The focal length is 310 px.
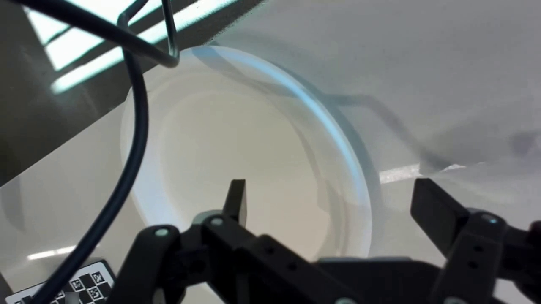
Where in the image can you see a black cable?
(142, 112)

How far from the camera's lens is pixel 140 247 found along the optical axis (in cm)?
10.1

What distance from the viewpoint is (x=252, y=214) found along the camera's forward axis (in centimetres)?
25.9

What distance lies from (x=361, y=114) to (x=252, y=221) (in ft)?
0.430

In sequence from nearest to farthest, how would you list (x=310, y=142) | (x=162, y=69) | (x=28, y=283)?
(x=310, y=142) < (x=162, y=69) < (x=28, y=283)

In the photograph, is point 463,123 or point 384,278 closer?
point 384,278

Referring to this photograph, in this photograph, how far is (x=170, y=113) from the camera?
0.850ft

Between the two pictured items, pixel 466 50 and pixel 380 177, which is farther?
pixel 380 177

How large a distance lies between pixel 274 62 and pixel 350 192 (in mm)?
99

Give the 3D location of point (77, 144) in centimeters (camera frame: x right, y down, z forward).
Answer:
(-22.2, -1.2, 35.2)

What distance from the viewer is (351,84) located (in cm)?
18.4

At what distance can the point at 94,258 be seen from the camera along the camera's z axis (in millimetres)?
433

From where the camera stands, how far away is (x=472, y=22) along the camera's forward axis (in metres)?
0.144

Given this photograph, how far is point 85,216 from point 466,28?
0.448m

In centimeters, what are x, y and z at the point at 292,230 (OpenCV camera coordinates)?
(1.6, 6.0, 24.4)

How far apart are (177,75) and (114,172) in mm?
164

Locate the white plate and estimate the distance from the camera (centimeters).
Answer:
[237, 139], 23.8 centimeters

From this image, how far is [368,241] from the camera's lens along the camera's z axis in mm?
210

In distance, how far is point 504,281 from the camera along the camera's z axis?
0.181 m
